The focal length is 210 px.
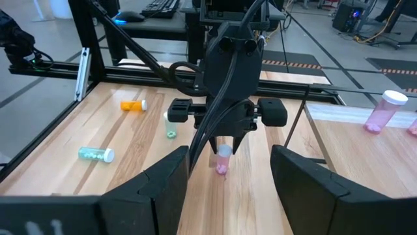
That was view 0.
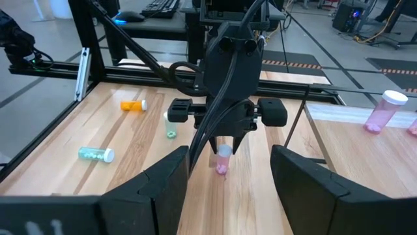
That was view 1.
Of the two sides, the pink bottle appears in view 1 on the right.
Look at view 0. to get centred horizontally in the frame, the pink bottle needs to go left.
